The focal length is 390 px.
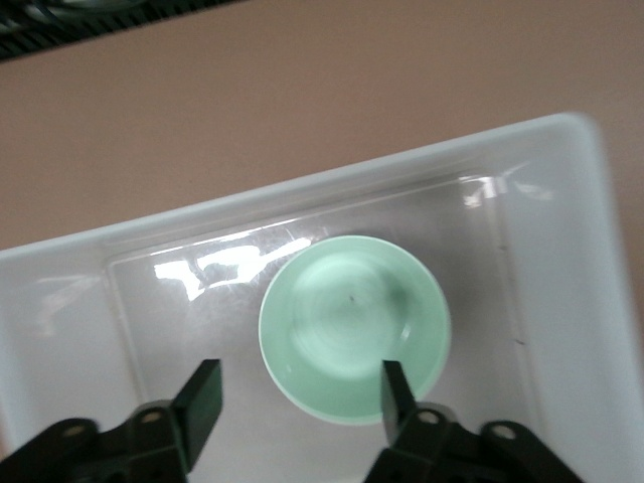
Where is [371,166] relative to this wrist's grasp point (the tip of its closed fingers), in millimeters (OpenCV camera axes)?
(33, -100, 23)

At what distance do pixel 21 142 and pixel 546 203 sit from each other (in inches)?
14.68

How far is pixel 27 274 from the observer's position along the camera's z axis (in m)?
0.220

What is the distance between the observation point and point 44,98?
0.293 meters

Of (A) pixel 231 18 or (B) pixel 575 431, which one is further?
(A) pixel 231 18

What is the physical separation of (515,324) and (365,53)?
0.749 feet

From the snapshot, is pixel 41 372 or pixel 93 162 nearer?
pixel 41 372

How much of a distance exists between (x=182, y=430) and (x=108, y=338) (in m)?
0.203

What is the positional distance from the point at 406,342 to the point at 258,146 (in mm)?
182

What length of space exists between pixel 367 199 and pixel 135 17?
229mm

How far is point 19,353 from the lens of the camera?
212mm

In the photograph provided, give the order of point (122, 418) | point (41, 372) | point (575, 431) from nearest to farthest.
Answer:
point (41, 372), point (575, 431), point (122, 418)

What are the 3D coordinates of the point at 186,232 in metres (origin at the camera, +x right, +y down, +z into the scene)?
(-0.100, -0.009, 0.282)

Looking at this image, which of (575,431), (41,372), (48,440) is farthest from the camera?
(575,431)

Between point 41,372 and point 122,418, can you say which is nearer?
point 41,372

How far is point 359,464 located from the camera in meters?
0.300

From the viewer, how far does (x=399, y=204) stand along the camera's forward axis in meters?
0.286

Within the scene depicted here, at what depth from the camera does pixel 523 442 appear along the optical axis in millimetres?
99

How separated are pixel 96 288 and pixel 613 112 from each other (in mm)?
395

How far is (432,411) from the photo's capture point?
11.4cm

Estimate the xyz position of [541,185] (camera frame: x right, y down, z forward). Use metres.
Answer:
(0.129, -0.036, 0.230)

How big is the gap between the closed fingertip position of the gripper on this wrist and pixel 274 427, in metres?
0.160

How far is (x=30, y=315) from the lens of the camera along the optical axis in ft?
0.730

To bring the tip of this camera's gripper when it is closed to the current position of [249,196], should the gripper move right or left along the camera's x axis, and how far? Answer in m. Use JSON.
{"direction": "left", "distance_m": 0.027}

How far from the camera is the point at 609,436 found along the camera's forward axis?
0.218 metres

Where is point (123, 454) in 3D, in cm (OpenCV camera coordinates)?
(-5.3, 5.5, 10.2)

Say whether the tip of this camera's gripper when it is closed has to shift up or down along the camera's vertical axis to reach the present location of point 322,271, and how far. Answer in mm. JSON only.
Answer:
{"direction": "up", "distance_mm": 43}
